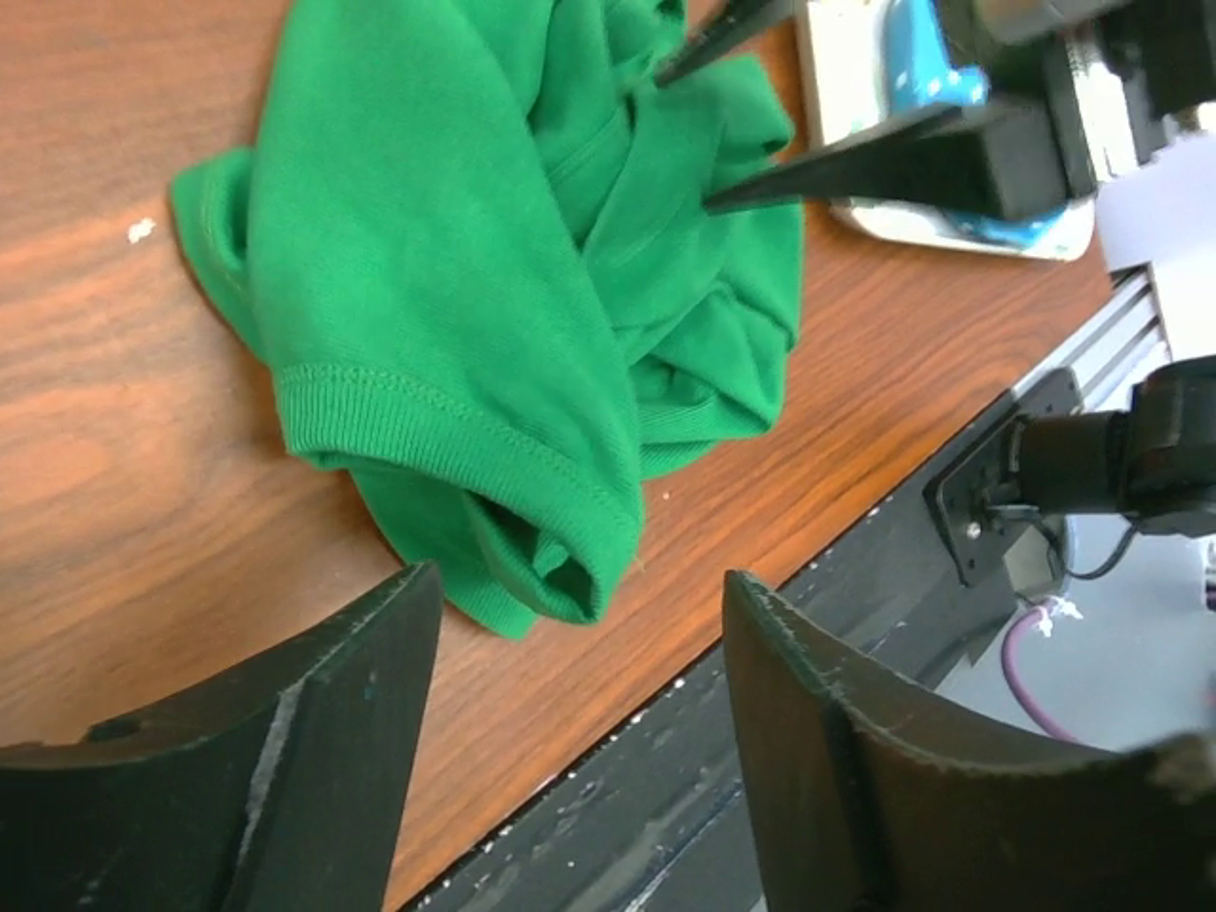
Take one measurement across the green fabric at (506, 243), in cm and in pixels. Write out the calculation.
Actual span ≈ 19.5 cm
Endpoints: (282, 42), (722, 438)
Span in the image = √((722 − 282)² + (438 − 42)²) = 592 px
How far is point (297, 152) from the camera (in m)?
0.21
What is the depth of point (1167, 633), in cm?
60.9
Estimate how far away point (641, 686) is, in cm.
30.8
